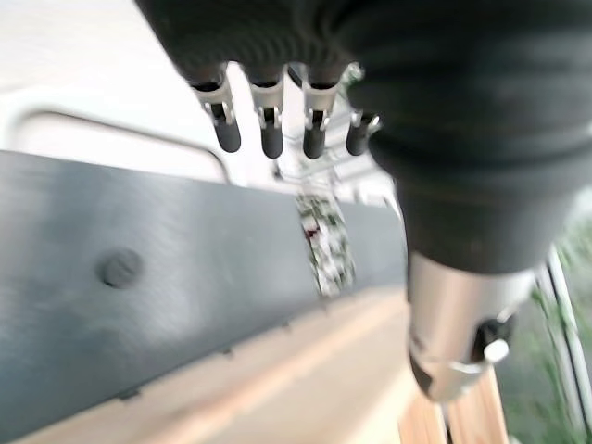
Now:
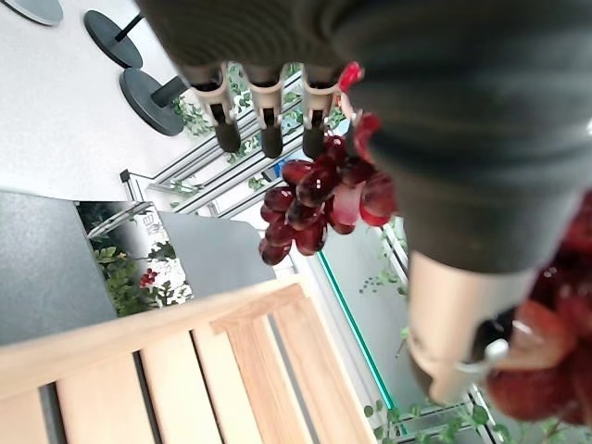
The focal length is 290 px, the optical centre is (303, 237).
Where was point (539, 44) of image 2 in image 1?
on the gripper
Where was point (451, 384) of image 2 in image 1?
on the gripper
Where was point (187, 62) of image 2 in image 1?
on the gripper
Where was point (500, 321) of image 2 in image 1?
on the gripper
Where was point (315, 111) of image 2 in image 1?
on the gripper
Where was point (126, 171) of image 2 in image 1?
hidden
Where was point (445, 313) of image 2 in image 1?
on the gripper
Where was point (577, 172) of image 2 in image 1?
on the gripper
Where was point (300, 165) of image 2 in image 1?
moved
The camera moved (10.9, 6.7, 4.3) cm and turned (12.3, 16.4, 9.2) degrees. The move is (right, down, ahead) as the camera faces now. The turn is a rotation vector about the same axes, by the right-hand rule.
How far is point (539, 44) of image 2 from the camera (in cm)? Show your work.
In image 1: it moves with the camera, so can't triangulate
Depth ≈ 4.2 cm
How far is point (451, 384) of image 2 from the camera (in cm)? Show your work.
In image 1: it moves with the camera, so can't triangulate
Depth ≈ 8.8 cm
